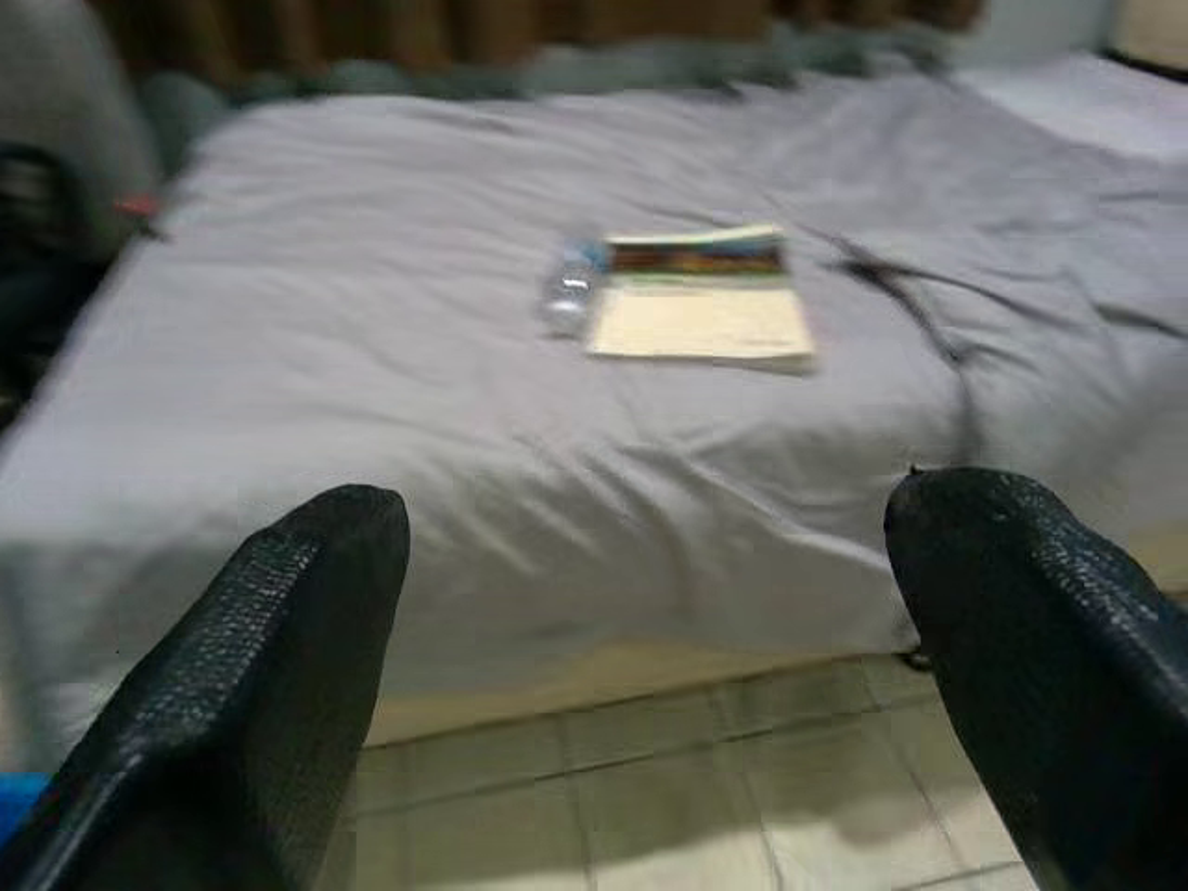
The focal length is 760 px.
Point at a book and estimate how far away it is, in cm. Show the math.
Location: (698, 296)
Edges: (598, 298), (797, 298)
Size in the image = 797 - 598 = 199 px
Actual size ≈ 19.7 cm
Distance from the camera = focal length × actual size / size in the image = 760 × 19.7 / 199 = 75.2 cm
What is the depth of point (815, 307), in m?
0.736
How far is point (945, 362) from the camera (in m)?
0.656
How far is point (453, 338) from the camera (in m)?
0.695
